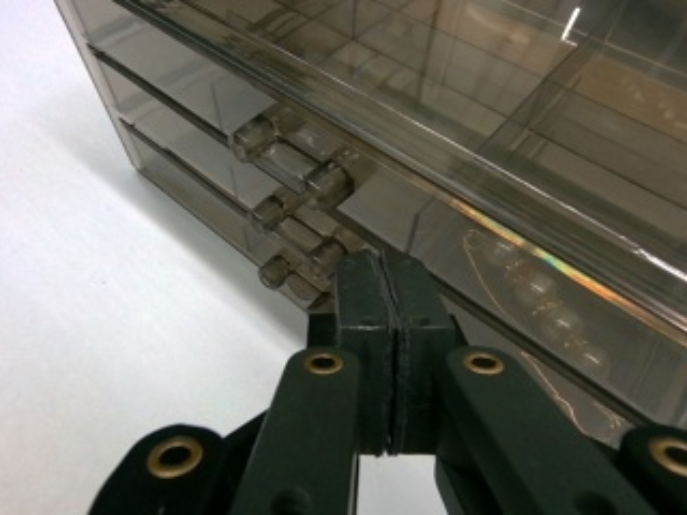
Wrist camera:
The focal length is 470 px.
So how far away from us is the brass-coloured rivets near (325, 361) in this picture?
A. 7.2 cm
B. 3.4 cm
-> A
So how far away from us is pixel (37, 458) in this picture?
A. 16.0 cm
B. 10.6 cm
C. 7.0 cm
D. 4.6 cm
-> A
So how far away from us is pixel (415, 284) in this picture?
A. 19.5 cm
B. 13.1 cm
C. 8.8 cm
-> C
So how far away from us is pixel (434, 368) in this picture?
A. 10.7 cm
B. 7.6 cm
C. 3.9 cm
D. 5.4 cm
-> B
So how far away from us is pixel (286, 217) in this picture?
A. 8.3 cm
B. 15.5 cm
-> B
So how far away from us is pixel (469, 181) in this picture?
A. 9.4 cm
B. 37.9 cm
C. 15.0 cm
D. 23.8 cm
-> A
